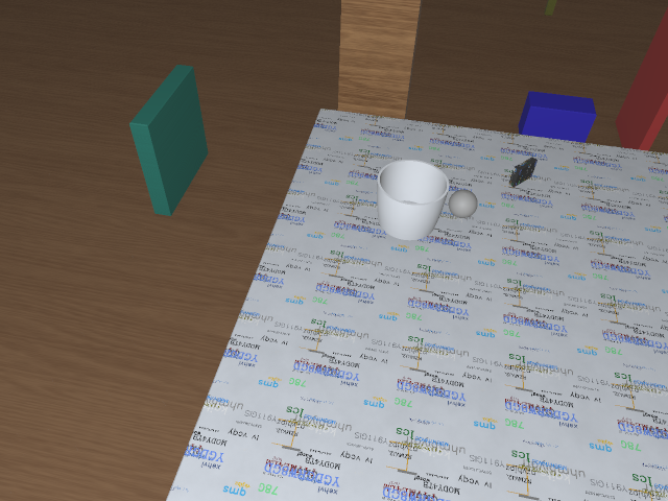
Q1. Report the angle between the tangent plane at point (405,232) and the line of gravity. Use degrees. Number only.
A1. 9

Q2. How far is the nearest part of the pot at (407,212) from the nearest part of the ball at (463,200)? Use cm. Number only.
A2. 2.2

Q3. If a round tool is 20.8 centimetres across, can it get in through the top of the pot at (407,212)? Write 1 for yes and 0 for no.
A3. 0

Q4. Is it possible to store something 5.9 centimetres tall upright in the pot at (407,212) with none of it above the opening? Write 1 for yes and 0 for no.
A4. 1

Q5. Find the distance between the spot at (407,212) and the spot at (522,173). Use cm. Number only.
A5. 32.5

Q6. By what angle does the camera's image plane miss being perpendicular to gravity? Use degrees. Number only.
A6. 43

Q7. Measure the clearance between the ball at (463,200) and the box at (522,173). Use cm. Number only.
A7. 12.6

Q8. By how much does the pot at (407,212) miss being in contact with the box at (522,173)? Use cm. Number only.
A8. 19.4

